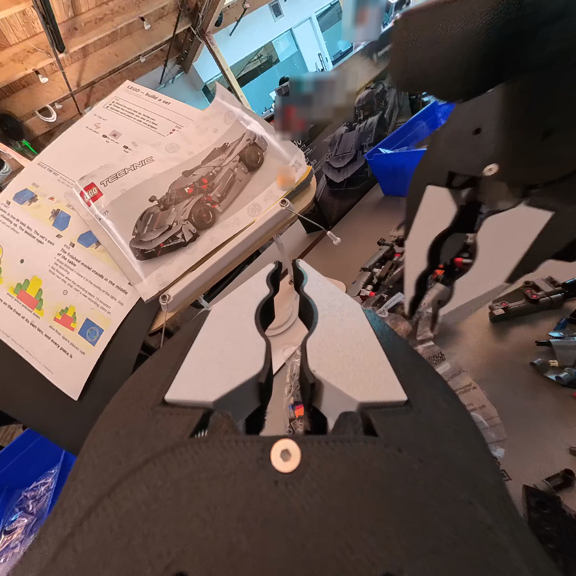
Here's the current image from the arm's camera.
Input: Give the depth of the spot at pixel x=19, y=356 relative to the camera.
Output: I'd estimate 32.1 centimetres.
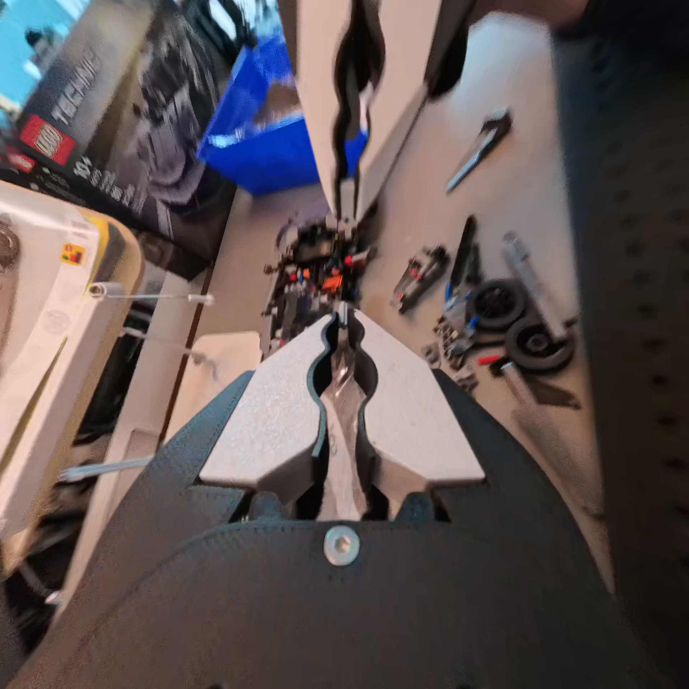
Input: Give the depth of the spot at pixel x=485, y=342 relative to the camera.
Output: I'd estimate 23.5 centimetres.
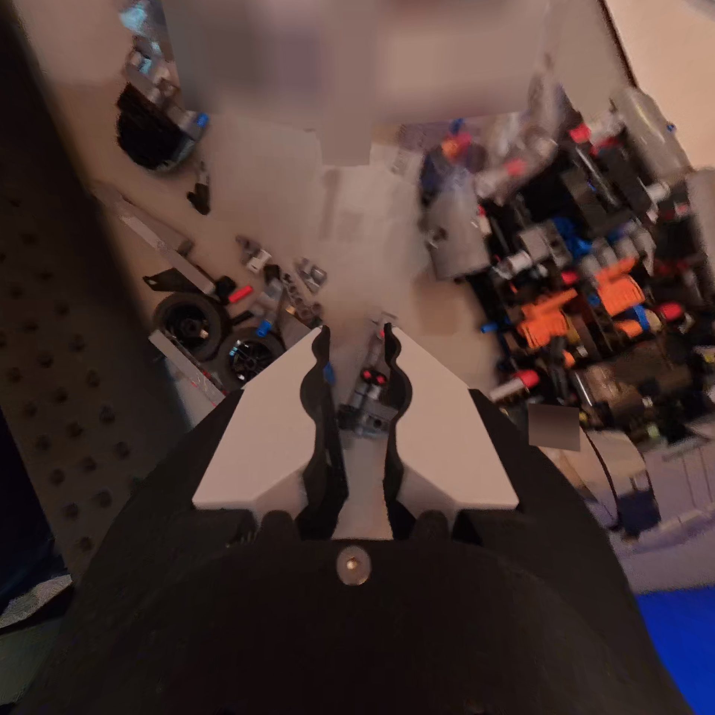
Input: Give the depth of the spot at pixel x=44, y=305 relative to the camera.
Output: I'd estimate 17.1 centimetres.
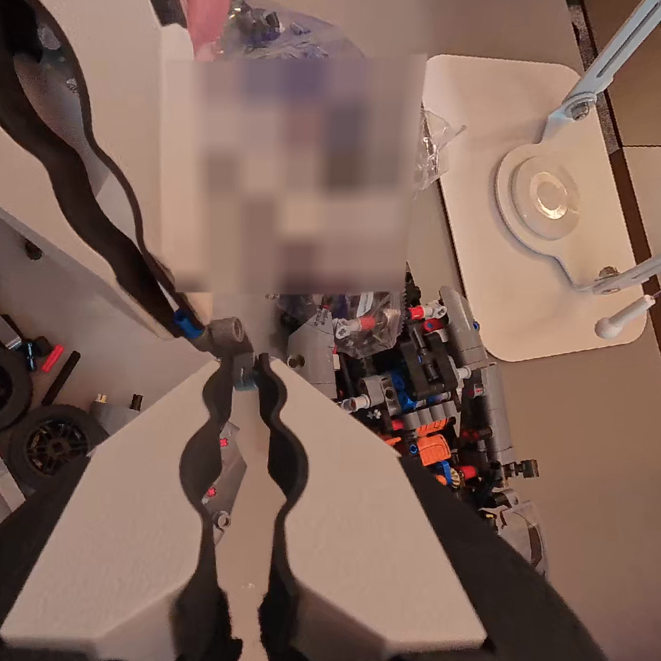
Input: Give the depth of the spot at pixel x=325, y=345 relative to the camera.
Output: I'd estimate 24.9 centimetres.
